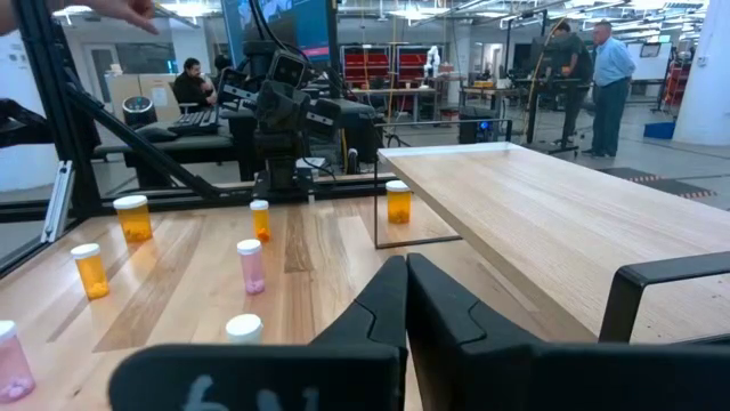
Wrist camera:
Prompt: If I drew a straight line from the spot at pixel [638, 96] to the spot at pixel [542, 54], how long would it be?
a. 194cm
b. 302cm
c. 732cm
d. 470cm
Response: a.

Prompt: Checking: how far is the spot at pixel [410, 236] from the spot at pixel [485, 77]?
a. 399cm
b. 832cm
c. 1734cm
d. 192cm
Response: a.

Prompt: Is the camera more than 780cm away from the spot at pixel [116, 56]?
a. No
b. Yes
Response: a.

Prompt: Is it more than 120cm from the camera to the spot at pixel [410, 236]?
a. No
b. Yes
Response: a.

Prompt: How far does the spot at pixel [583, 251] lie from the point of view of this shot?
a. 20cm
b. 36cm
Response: a.

